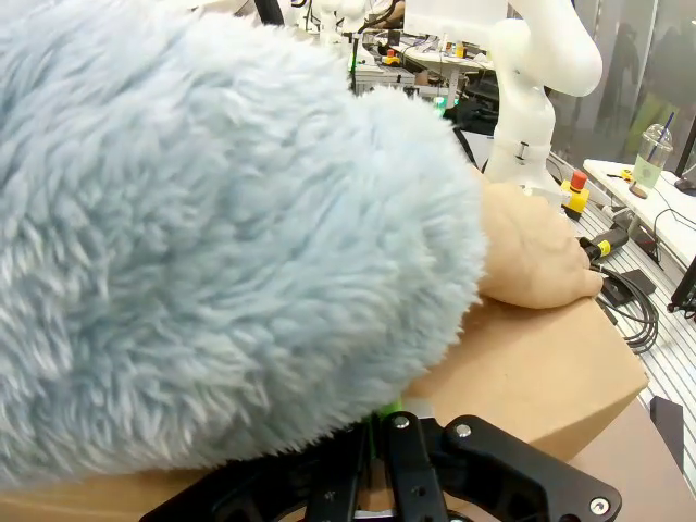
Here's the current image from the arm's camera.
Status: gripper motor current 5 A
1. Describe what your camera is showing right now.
A fluffy pale blue sleeve fills much of the view, with a hand resting on a tan surface above a black gripper, and white robot arms and desks in a lab behind.
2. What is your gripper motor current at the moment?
My gripper motor current is 5 A.
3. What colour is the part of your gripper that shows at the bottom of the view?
It is mostly black.
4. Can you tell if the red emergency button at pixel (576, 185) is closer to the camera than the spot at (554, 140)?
Yes
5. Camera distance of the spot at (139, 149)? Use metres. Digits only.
0.056
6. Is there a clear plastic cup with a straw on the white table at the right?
Yes, there is.
